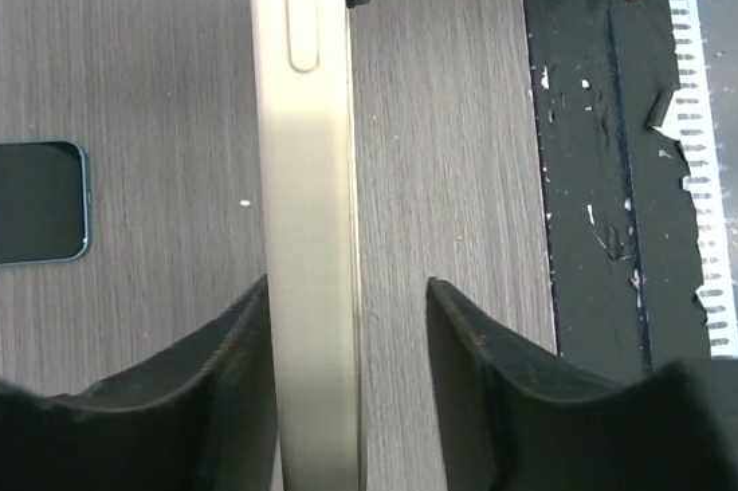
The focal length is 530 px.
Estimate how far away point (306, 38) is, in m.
0.065
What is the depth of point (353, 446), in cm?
7.8
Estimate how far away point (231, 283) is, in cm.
31.3
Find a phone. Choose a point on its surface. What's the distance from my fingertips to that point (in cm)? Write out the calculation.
Where the fingertips would meet: pixel (356, 288), depth ≈ 14.9 cm
Phone: pixel (14, 200), depth ≈ 29.9 cm
Forward = object depth - fingertip depth = 29.9 - 14.9 = 15.0 cm
Right of the fingertips ≈ -20.0 cm
Down from the fingertips ≈ -3.2 cm
Total distance = √(forward² + right² + down²) = √(15.0² + (-20.0)² + (-3.2)²) = 25.2 cm
